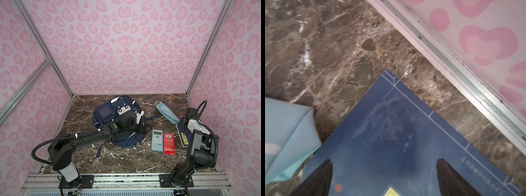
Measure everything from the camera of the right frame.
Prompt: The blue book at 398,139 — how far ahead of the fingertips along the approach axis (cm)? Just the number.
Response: 3.7

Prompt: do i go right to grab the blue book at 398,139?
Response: Yes

